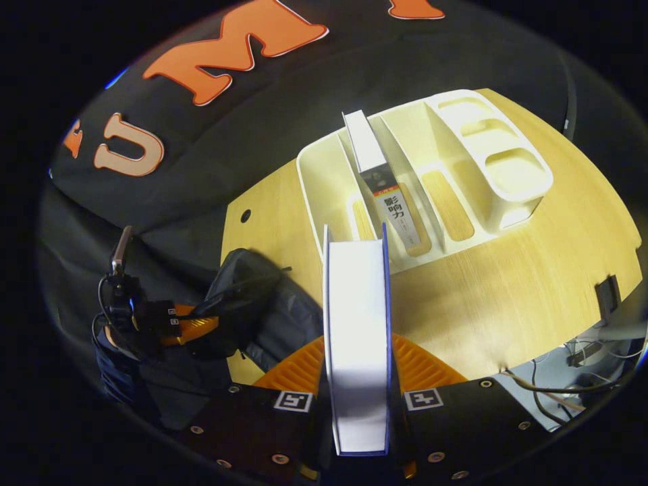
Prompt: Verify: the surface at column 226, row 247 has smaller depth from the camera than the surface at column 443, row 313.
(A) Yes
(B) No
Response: B

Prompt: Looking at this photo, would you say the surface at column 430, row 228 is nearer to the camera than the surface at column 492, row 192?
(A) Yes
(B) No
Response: B

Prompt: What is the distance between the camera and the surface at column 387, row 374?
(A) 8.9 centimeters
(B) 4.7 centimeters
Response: A

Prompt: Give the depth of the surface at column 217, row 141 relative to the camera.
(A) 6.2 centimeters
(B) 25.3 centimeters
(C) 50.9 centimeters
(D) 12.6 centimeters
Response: C

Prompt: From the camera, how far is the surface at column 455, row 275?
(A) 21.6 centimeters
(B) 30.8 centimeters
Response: B

